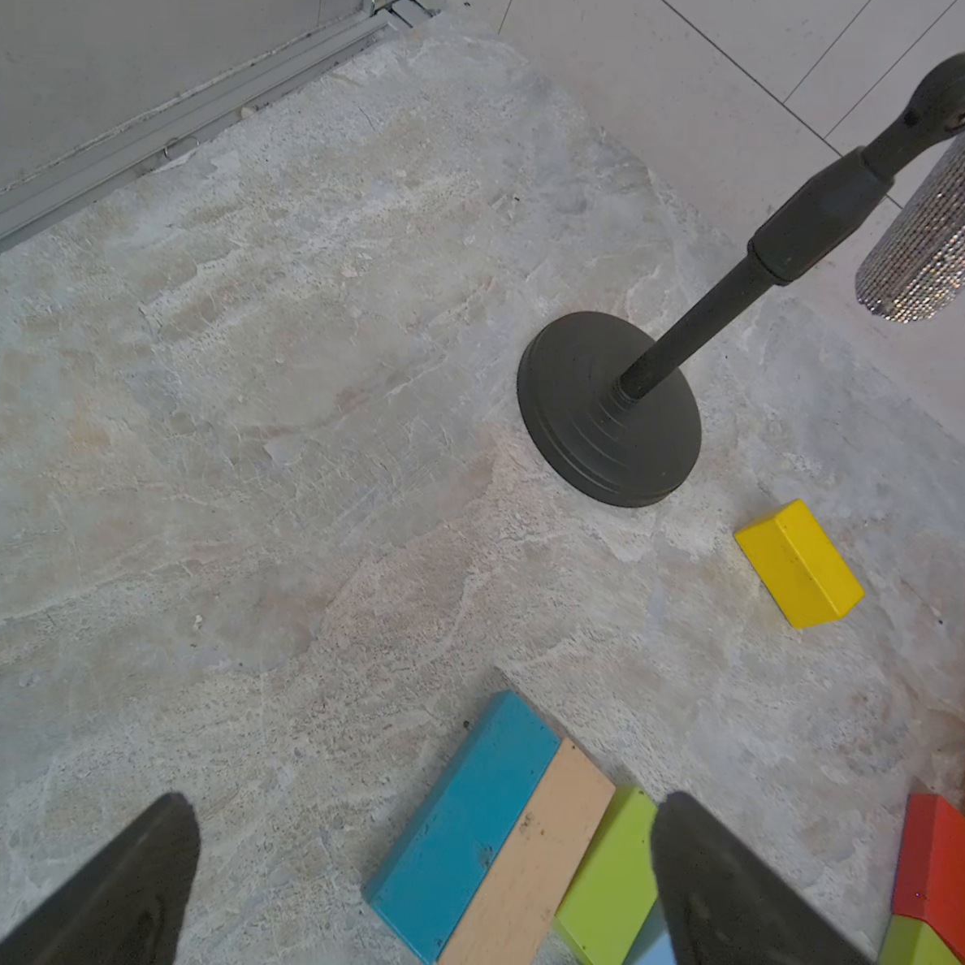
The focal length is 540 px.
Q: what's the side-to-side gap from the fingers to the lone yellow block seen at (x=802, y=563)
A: right 7.5 in
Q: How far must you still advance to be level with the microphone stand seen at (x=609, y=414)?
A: 8.3 in
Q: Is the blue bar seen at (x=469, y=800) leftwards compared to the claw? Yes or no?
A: no
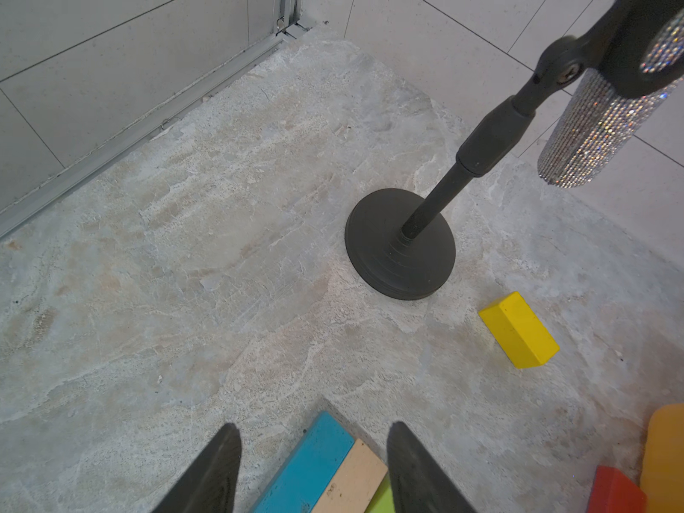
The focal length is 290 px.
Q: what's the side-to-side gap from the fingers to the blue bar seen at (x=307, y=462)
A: left 0.2 in
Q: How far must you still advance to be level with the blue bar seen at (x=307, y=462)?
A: 2.2 in
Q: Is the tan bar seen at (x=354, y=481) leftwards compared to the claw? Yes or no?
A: no
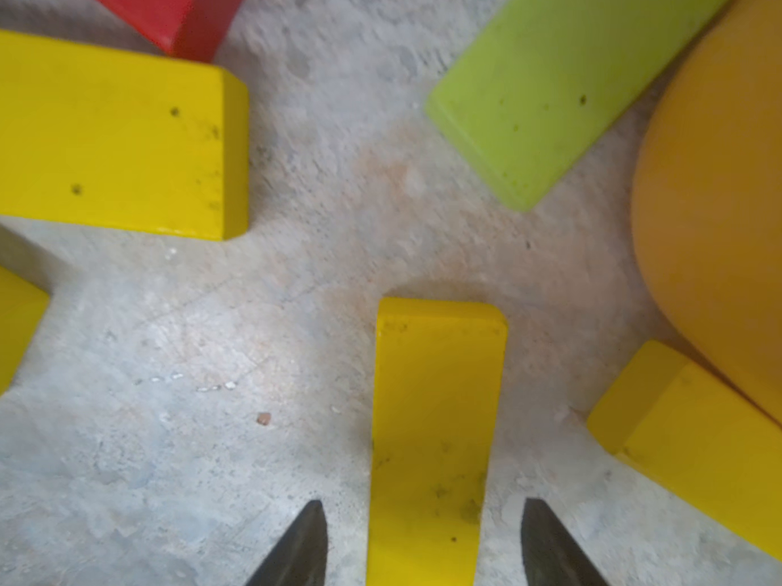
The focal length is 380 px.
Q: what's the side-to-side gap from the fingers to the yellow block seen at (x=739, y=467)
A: right 3.3 in
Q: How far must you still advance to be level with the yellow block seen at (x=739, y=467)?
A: 0.4 in
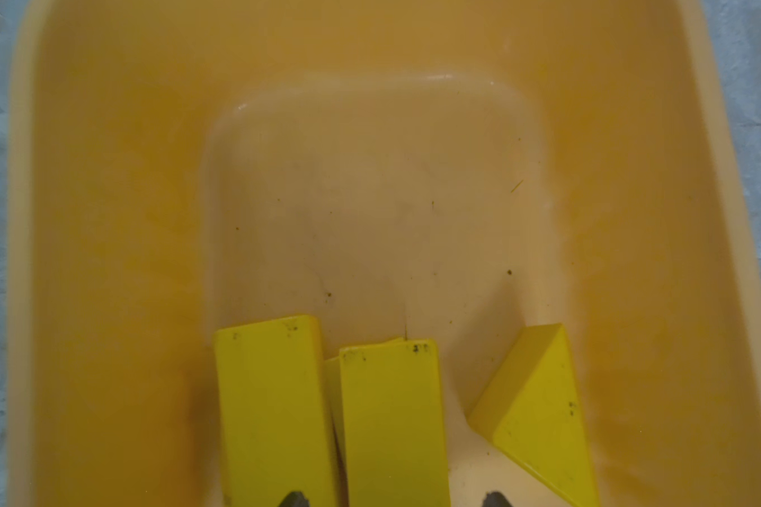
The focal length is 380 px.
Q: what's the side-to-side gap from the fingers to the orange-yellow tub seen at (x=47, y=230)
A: left 3.1 in
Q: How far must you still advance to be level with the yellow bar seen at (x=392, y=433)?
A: 0.4 in
